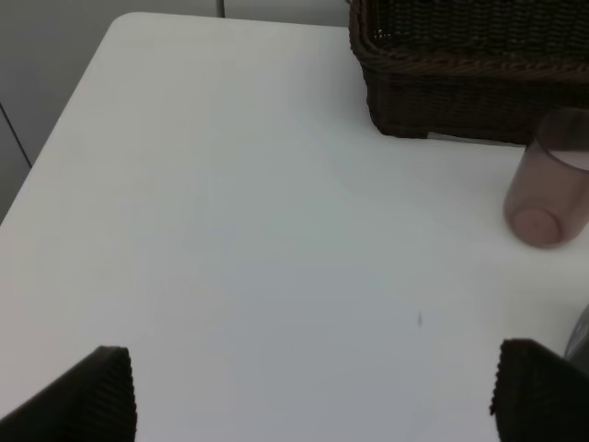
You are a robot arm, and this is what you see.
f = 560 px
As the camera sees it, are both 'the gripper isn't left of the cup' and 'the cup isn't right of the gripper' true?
No
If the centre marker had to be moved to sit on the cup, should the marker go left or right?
Right
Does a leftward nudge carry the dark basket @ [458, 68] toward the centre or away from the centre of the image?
Toward the centre
